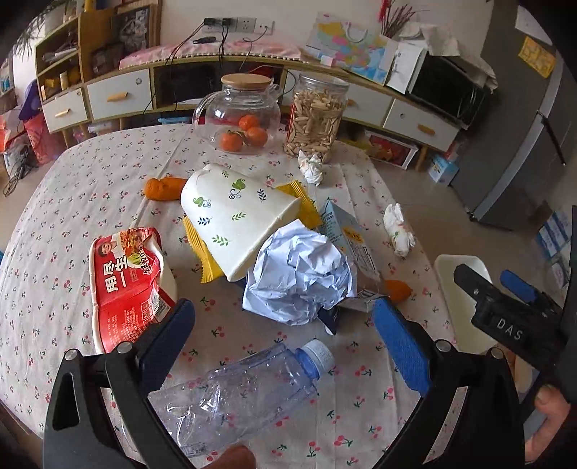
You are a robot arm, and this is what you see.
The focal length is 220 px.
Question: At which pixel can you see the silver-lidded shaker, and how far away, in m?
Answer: I can't answer that: there isn't a silver-lidded shaker in the photo.

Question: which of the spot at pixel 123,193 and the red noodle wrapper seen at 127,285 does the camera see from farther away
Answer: the spot at pixel 123,193

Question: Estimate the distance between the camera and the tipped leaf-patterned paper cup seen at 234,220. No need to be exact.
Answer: about 0.15 metres

